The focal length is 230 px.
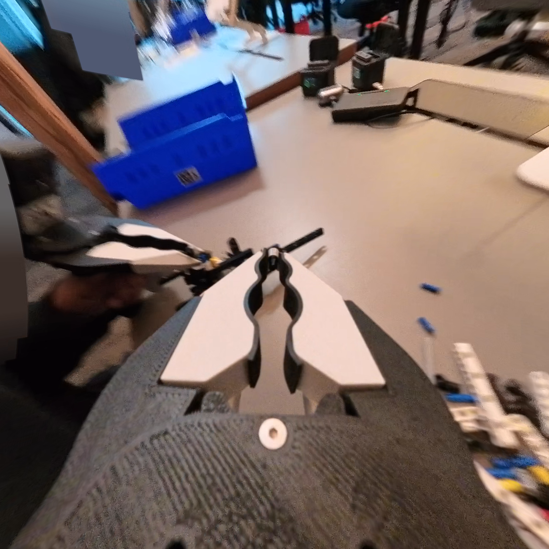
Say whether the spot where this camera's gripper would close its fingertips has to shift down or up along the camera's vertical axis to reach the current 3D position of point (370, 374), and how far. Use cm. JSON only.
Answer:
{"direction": "down", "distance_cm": 4.3}

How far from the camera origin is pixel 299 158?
432 mm

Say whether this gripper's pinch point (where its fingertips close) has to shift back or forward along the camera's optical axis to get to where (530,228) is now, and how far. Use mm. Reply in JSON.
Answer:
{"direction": "forward", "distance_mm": 89}

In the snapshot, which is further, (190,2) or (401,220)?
(190,2)

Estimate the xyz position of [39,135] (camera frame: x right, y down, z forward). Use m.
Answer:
(-1.324, -0.783, 1.300)

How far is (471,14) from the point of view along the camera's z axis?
2.340 meters

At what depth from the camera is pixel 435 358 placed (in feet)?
0.651

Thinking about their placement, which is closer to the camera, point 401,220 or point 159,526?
point 159,526

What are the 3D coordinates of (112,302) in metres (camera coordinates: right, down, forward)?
(-0.188, 0.033, 0.267)

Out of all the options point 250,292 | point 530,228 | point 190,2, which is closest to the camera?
point 250,292

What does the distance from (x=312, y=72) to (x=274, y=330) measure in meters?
0.600

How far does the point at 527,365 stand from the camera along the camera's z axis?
0.180 metres

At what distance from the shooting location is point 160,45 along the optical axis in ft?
4.684

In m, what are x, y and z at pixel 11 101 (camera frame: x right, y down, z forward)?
(-1.336, -0.878, 1.172)

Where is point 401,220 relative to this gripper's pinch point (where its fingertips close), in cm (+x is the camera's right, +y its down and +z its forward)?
(16.0, -5.5, 14.0)

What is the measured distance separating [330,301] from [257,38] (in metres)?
1.355

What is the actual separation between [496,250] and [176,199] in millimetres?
497

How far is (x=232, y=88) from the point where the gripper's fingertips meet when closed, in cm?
53.0

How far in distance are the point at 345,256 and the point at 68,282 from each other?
0.313m

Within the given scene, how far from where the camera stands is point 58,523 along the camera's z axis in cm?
4.1

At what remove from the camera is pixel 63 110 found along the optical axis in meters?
1.481

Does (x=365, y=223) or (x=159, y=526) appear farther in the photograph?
(x=365, y=223)

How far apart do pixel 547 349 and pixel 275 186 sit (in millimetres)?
374

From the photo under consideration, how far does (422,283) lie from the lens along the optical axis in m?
0.239

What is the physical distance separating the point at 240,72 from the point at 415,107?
1.991 feet

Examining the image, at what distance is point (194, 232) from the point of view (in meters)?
0.388

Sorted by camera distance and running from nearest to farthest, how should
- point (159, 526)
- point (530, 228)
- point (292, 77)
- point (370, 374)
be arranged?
1. point (159, 526)
2. point (370, 374)
3. point (530, 228)
4. point (292, 77)
